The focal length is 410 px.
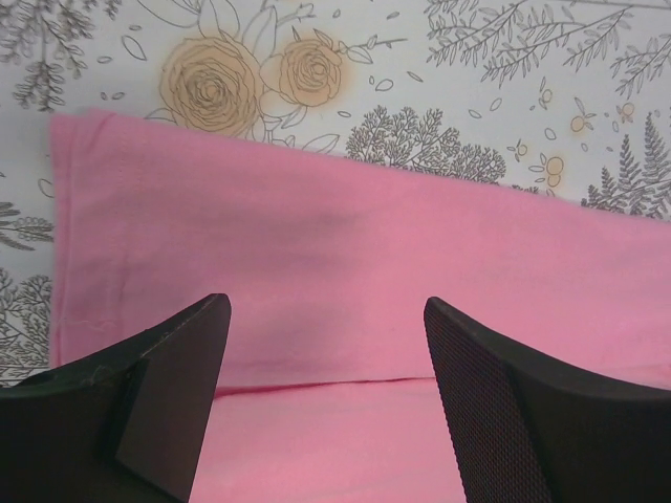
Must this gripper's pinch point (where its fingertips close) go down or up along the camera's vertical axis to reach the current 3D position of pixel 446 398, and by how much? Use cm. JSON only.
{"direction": "down", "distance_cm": 2.4}

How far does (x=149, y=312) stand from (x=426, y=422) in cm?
17.4

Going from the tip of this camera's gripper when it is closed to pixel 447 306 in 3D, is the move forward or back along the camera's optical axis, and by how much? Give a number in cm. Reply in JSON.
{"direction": "back", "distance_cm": 2.1}

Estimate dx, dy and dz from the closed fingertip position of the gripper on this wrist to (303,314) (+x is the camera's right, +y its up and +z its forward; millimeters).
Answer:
(-10, -12, 55)

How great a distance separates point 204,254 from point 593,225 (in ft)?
0.689

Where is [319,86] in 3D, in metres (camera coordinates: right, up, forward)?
(-0.003, 0.071, 0.173)

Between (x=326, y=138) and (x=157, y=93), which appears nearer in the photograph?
(x=157, y=93)

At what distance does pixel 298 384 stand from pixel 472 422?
0.131 meters

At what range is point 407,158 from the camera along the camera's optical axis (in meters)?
0.195

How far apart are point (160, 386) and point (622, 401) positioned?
8.5 centimetres

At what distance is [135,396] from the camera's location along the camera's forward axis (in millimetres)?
79

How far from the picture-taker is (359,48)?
6.79 inches

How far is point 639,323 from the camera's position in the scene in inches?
10.40

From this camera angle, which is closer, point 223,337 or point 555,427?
point 555,427

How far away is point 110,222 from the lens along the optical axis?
167 millimetres

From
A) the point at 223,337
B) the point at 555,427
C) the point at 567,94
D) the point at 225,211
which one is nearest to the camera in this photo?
the point at 555,427

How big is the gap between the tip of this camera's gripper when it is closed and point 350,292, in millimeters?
60

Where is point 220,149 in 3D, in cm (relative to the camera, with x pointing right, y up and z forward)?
(-4.3, 4.3, 16.6)

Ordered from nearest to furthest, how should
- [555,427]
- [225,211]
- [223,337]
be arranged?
1. [555,427]
2. [223,337]
3. [225,211]

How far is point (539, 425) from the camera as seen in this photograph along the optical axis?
0.067 m

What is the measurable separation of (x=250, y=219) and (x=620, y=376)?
27.0 cm

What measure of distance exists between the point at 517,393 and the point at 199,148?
0.464ft

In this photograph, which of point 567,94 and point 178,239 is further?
point 567,94

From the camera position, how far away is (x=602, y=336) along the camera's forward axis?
26.3 cm

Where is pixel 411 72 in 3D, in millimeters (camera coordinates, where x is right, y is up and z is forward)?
(38, 81, 182)

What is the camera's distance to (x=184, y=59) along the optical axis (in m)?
0.156

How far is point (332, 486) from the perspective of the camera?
24.6cm
